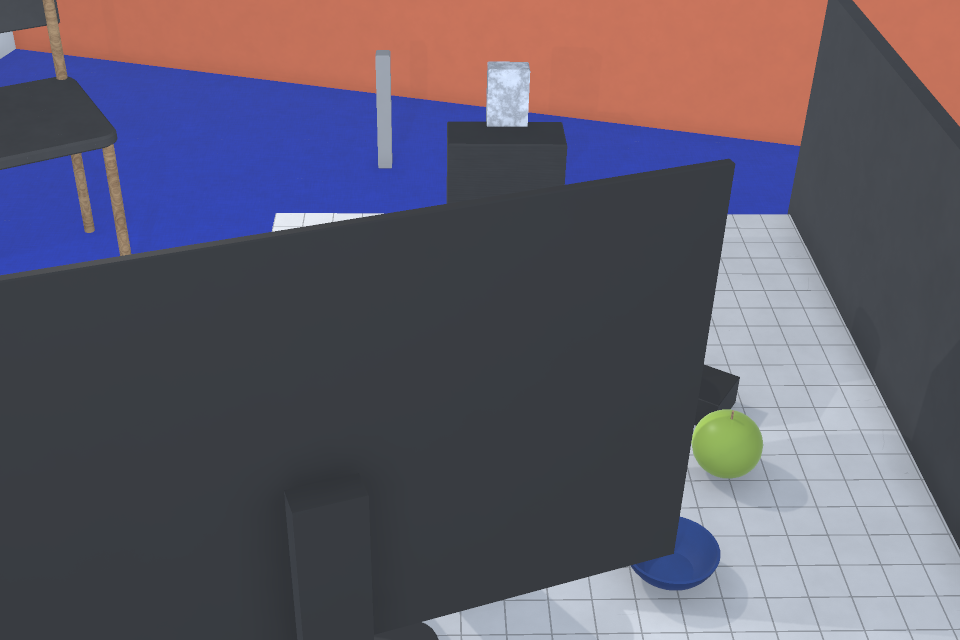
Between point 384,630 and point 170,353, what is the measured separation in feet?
1.098

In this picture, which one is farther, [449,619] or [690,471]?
[690,471]

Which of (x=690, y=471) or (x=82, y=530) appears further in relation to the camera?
(x=690, y=471)

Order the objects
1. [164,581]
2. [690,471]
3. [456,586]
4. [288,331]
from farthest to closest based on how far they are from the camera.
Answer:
[690,471] > [456,586] > [164,581] > [288,331]

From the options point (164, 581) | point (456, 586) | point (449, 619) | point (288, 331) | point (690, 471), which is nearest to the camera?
point (288, 331)

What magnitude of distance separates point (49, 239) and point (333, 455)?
9.081ft

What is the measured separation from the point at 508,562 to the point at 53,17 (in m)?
2.542

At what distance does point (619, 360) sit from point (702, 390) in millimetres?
480

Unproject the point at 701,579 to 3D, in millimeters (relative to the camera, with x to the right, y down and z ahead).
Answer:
(207, 243, 1132)

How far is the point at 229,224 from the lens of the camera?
11.383 ft

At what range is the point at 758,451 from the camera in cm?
126.7

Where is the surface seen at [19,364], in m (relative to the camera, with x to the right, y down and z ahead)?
(-0.278, 0.027, 0.728)

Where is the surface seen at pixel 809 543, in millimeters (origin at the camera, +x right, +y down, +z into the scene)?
(332, 225, 1219)

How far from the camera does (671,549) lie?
1053 mm

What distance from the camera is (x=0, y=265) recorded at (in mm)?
3258

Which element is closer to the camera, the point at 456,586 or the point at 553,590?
the point at 456,586

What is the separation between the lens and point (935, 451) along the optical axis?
127.4 cm

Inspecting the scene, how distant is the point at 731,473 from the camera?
1.268m

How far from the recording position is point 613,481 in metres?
0.978

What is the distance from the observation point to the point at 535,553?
991mm

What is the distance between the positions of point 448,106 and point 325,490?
11.262 feet

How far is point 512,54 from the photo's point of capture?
4054 mm

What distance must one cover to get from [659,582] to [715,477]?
20.3cm
